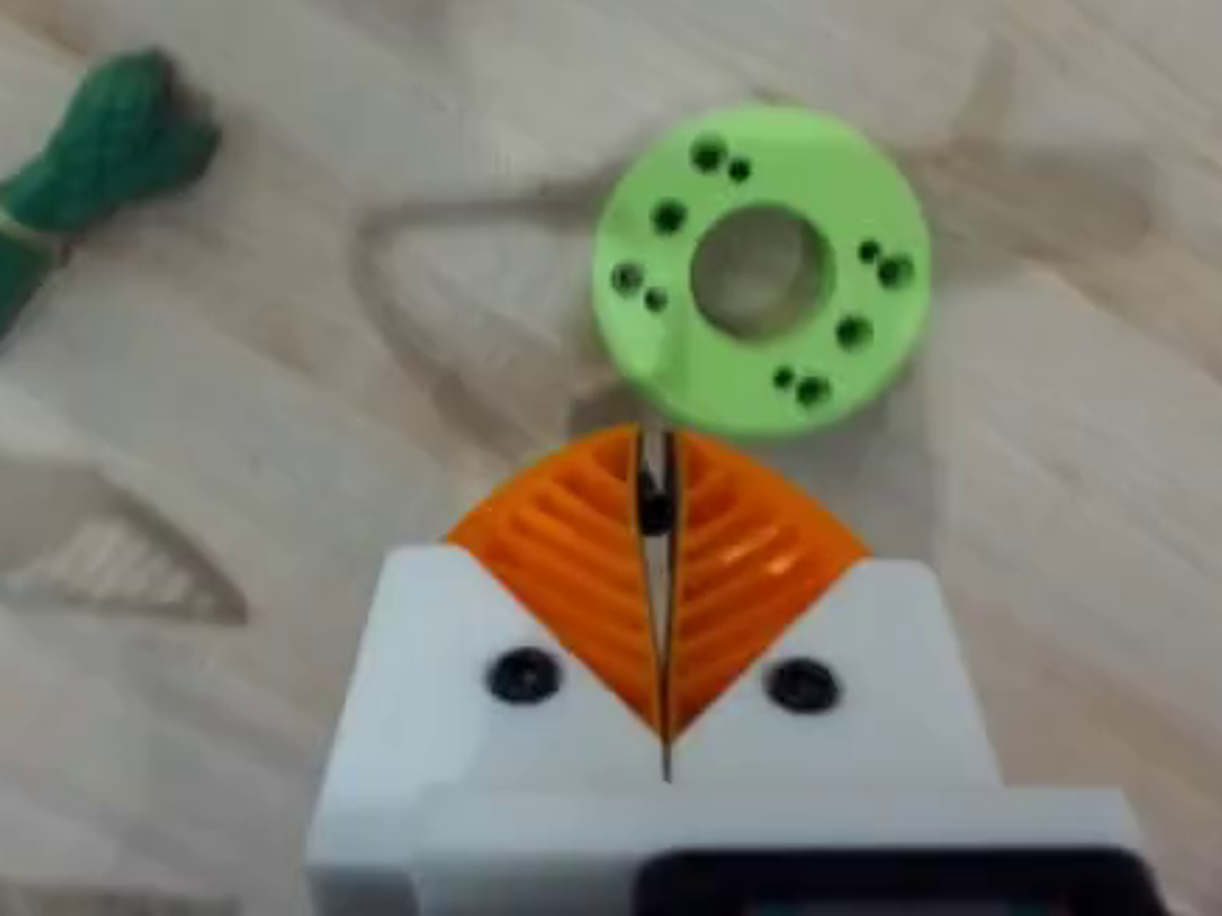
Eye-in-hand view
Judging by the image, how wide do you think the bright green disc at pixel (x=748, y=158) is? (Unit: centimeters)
8.7 centimeters.
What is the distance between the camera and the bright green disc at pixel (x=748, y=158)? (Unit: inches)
10.4 inches.
